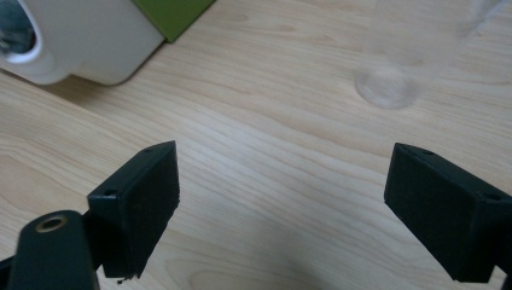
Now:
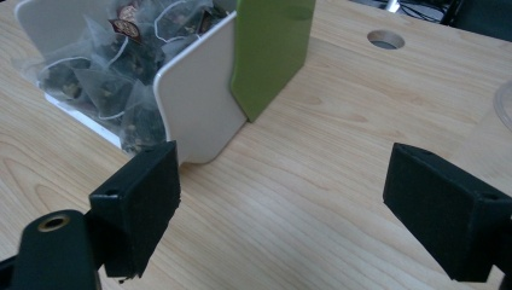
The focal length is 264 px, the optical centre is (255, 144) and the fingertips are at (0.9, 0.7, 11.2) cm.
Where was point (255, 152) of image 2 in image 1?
[174, 69]
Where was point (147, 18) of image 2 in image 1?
out of view
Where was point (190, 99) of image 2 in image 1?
out of view
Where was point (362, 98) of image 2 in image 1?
[291, 11]
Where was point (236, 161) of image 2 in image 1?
[153, 79]
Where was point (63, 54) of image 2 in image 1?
out of view
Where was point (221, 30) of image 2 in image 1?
out of view
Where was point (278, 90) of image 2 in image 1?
[201, 11]
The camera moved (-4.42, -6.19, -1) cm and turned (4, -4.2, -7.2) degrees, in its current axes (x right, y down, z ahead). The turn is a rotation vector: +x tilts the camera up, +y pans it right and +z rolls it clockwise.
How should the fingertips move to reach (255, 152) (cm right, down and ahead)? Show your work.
Match in image 1: (174, 69)
Lens distortion: small
Corrected for the turn = (174, 69) rotated by (-4, 4.2, 7.2) degrees = (204, 82)
Shift in y = 82 - 152 = -70 px
Pixels from centre = 82 - 144 = -62 px
Depth = (focal length × move down - pixels from centre × move ahead) / shift = (264 × (-6.19) - (-62) × (-1)) / (-70) = (-1634.16 - 62) / (-70) = -1696.16 / (-70) = 24.2 cm
Right of the camera = (x - centre x) × depth / focal length = (255 - 255) × 24.2 / 264 = 0.0 cm
Down from the camera = (y - centre y) × depth / focal length = (152 - 144) × 24.2 / 264 = 0.7 cm
From the fingertips = (right, down, depth) - fingertips = (0.0, 0.7, 24.2) - (0.9, 0.7, 11.2) = (-0.9, 0.0, 13.0) cm
Between the fingers? no
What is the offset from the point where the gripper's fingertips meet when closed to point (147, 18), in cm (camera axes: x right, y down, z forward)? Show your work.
Match in image 1: out of view, so can't triangulate
Depth by eye ≈ 20.1 cm
Right of the camera = (x - centre x) × depth / focal length = (147 - 255) × 20.1 / 264 = -8.2 cm
Down from the camera = (y - centre y) × depth / focal length = (18 - 144) × 20.1 / 264 = -9.6 cm
From the fingertips = (right, down, depth) - fingertips = (-8.2, -9.6, 20.1) - (0.9, 0.7, 11.2) = (-9.1, -10.3, 8.9) cm
Between the fingers? no
